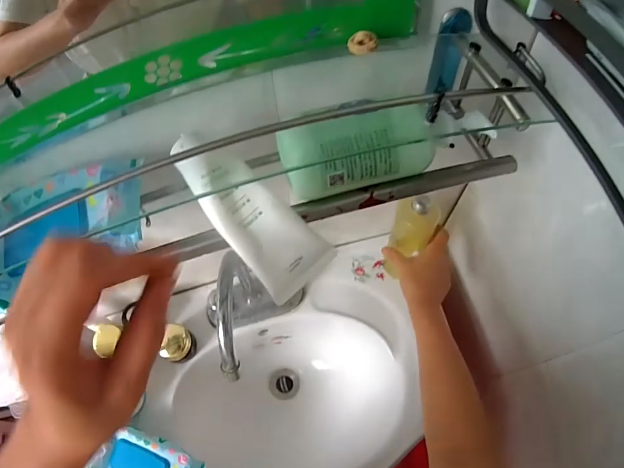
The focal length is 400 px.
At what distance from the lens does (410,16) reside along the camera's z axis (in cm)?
29.7

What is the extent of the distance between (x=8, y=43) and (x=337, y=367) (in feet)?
2.439

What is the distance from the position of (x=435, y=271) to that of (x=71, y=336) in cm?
48.0

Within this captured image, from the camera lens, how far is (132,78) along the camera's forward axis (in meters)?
0.272

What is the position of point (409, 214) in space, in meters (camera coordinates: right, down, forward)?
(0.136, -0.031, 0.544)

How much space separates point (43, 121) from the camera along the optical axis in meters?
0.261

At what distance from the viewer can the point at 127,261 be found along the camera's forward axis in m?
0.146

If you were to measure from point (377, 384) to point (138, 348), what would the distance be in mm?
537

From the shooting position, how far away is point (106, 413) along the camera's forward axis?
0.147 m

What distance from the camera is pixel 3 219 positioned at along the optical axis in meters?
0.301

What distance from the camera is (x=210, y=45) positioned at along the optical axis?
0.915ft

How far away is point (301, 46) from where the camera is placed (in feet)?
1.014

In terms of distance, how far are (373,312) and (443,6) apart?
48.9 centimetres

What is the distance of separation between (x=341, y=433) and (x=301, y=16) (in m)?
0.591

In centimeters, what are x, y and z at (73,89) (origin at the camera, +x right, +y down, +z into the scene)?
(-17.5, -12.0, 25.0)

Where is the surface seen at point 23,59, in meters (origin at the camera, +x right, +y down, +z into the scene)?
(-0.355, -0.252, 0.380)

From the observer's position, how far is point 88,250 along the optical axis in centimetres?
14.2
